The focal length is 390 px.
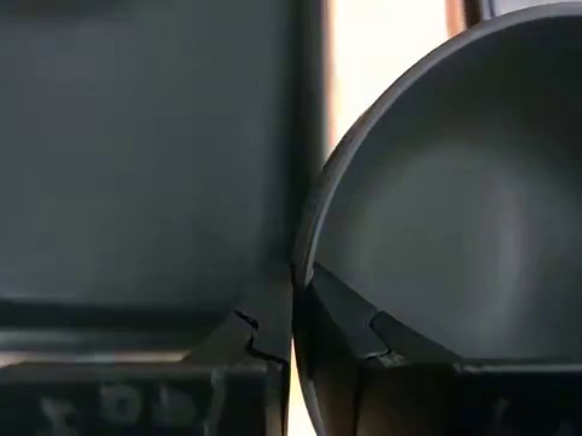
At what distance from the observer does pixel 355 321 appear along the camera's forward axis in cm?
7.2

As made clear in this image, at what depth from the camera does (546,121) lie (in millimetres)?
128

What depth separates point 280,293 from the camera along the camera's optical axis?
0.272 ft

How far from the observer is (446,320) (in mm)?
136

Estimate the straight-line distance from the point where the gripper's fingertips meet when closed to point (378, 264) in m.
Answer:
0.031

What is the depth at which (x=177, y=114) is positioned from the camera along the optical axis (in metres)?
0.218

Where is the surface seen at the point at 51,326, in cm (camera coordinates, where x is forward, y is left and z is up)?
(16.1, 10.2, -4.6)

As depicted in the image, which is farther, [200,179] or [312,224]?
[200,179]

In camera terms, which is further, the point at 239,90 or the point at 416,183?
the point at 239,90

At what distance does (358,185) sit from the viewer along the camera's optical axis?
120 mm

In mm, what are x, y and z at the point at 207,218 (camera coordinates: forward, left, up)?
(211, 45, 0)

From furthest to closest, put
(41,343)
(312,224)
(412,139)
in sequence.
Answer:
1. (41,343)
2. (412,139)
3. (312,224)

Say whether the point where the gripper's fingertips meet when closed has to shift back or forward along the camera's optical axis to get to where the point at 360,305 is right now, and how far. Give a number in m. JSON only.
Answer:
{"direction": "back", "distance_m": 0.031}

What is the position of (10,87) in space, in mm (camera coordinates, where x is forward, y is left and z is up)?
(187, 140, 65)

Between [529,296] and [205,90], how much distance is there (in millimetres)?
189

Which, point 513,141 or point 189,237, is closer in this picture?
point 513,141

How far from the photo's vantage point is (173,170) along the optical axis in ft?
0.688

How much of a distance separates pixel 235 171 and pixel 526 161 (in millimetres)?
142

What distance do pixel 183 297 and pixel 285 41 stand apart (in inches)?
7.00

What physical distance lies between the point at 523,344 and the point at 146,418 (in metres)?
0.142

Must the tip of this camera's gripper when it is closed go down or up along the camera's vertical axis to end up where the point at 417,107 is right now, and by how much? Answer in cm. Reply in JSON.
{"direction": "up", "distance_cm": 5.0}

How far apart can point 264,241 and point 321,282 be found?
13.4 cm

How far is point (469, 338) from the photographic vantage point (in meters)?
0.138

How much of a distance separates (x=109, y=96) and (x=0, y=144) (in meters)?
0.058

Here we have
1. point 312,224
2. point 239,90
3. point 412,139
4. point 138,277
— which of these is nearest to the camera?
point 312,224

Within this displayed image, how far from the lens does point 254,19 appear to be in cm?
25.6

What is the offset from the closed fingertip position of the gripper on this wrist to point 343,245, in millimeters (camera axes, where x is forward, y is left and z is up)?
(12, -12, 10)
